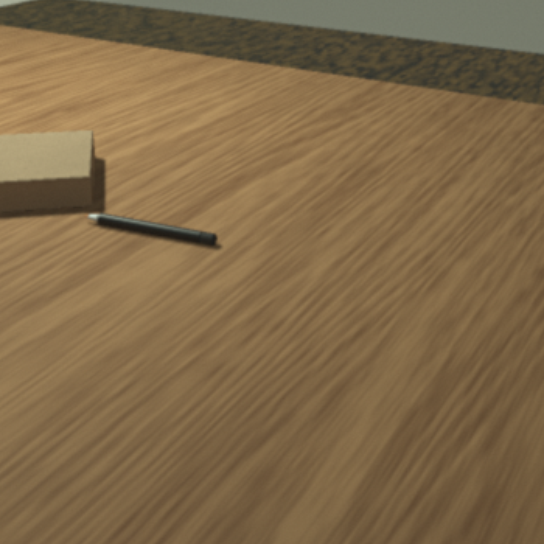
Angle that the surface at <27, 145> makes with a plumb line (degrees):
90°
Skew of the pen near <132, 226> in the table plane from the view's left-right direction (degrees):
21°
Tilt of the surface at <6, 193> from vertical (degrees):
0°
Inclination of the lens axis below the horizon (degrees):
28°
